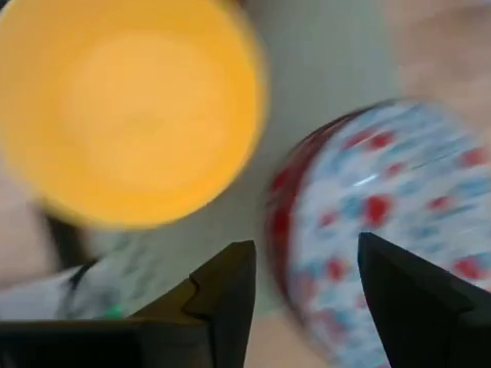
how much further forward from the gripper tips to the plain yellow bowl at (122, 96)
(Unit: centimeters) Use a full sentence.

The forward offset of the plain yellow bowl at (122, 96) from the gripper's fingertips along the approach axis is 7.0 cm.

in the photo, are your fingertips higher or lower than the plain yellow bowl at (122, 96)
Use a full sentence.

In the photo, the fingertips appear lower than the plain yellow bowl at (122, 96).

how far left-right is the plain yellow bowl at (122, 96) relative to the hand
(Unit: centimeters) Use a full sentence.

The left-right offset of the plain yellow bowl at (122, 96) with respect to the end effector is 8.5 cm left.

